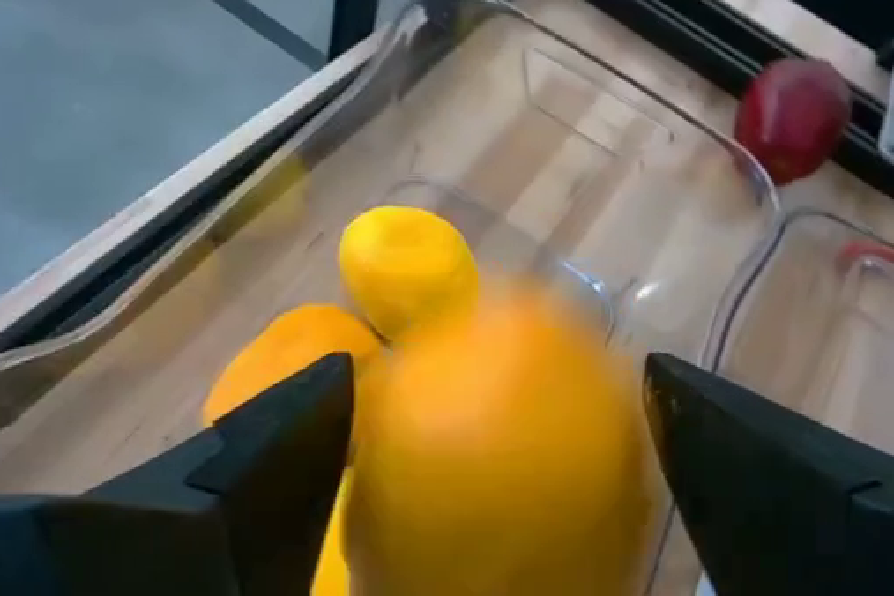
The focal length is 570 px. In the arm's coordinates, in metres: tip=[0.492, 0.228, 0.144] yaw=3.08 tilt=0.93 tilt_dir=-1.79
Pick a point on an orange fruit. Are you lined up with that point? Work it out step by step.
Orange fruit: pixel (506, 427)
Spot straight below the gripper: (403, 519)
Gap right in the image ≈ -0.003 m
Gap up in the image ≈ -0.013 m, after correcting for the viewing angle (in raw pixels, the point is above the landing spot)
Image right, in the arm's axes = (cos(yaw), sin(yaw)) = (cos(3.08), sin(3.08)) = (-0.998, 0.062)
Image up, in the arm's axes = (-sin(yaw), cos(yaw)) = (-0.062, -0.998)
Move = gap right · image right + gap up · image up = -0.003 · (-0.998, 0.062) + (-0.013) · (-0.062, -0.998) = (0.004, 0.013) m
Goal = tip + move = (0.492, 0.228) + (0.004, 0.013) = (0.496, 0.241) m
Distance to move = √(0.004² + 0.013²) = 0.014 m
Lined up (within 0.02 m)? 0.014 < 0.02, so yes
